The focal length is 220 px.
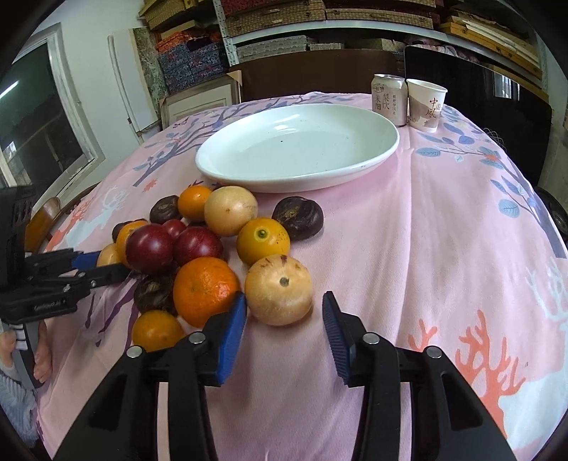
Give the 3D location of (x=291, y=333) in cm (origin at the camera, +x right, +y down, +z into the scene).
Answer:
(0.3, 5.5, 12.4)

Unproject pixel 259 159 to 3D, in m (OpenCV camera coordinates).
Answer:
(-0.033, -0.104, 0.263)

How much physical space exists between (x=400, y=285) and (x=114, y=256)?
245 mm

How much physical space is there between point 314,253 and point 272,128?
25.9 cm

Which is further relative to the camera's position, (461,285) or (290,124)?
(290,124)

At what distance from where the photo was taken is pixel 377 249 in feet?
0.50

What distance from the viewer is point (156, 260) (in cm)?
13.4

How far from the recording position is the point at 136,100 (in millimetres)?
979

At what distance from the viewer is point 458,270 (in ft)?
0.40

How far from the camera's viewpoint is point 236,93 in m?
0.99

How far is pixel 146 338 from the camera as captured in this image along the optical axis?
0.328 ft

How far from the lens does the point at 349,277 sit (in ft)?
0.47

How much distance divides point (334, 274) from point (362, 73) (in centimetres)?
110.4

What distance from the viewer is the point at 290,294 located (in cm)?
11.4

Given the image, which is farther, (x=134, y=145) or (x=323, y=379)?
(x=134, y=145)

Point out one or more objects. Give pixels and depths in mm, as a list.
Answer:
- orange (204,290): 115 mm
- empty white plate (383,156): 173 mm
- pale yellow fruit (279,289): 114 mm
- paper cup (426,105): 241 mm

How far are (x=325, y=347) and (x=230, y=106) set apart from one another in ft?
2.09
